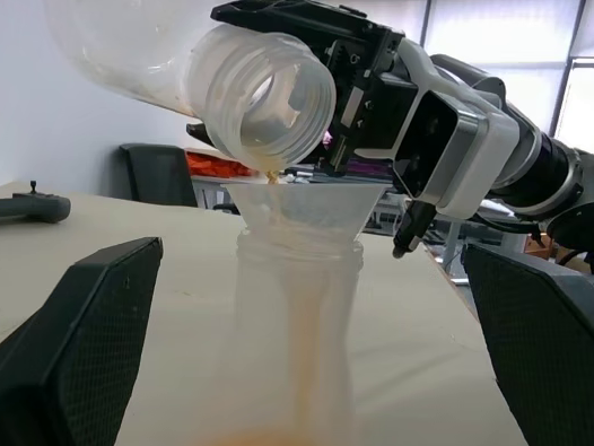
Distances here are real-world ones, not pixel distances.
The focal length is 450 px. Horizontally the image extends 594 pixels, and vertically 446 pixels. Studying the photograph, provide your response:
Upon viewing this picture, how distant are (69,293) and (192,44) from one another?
5.76 inches

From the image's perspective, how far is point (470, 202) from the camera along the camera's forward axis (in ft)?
0.577

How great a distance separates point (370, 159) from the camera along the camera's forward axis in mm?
222

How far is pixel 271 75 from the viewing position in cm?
17.1

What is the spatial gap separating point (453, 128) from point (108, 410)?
14.5 centimetres

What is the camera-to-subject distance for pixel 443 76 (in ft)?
0.629

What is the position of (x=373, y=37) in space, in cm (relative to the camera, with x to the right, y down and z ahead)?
(3.3, -8.0, 19.4)

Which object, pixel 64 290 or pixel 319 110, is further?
pixel 319 110

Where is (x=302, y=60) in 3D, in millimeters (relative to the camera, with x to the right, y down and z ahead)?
(2, -63, 171)

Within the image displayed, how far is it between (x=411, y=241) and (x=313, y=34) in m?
0.102

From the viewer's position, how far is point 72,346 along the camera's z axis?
0.194 ft

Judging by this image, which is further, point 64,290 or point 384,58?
point 384,58

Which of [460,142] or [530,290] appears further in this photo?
[460,142]

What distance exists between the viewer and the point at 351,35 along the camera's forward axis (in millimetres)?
194

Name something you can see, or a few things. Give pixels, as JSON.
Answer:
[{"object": "funnel", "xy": [299, 209]}]

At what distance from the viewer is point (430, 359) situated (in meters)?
0.379

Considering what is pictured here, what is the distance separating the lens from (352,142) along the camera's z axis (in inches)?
8.08

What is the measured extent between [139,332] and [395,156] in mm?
153
